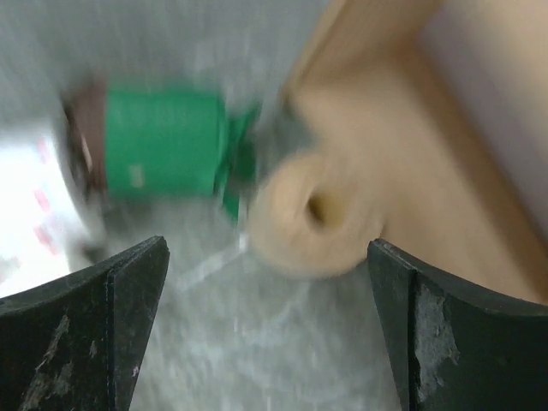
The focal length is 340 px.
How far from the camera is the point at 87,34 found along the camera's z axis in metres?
0.38

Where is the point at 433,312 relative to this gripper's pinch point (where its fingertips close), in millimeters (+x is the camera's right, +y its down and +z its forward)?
(44, 13, -60)

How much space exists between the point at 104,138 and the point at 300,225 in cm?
17.8

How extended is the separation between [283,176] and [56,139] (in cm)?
18.6

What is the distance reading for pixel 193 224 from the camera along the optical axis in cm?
37.5

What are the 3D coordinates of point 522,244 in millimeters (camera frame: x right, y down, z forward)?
(308, 53, 423)

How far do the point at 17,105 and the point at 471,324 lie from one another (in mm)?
434

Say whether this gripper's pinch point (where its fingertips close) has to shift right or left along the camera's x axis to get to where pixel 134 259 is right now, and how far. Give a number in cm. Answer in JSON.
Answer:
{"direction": "left", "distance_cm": 4.5}

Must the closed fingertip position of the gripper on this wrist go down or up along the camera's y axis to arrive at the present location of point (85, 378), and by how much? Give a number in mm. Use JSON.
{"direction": "down", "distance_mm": 27}

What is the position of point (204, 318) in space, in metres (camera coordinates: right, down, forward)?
(-0.082, 0.124, 0.361)

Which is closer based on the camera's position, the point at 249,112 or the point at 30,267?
the point at 30,267

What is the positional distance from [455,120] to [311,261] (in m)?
0.28

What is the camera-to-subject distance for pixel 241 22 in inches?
17.21

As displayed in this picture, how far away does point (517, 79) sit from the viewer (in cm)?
36.3

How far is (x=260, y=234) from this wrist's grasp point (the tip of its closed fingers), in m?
0.19

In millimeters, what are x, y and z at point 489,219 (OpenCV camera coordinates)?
(259, 20, 414)

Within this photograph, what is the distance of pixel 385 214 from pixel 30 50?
0.42 meters

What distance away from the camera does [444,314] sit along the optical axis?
0.08 m

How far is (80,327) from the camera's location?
0.265 feet

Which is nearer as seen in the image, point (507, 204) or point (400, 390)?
point (400, 390)

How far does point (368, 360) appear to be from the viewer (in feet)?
1.33

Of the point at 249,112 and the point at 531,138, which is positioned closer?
the point at 249,112

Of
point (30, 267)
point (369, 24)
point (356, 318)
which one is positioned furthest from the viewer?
point (356, 318)

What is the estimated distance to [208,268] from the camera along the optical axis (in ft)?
1.22

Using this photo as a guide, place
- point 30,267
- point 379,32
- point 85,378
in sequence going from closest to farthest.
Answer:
point 85,378
point 30,267
point 379,32

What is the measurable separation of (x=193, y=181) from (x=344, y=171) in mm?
142

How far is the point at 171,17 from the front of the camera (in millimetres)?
410
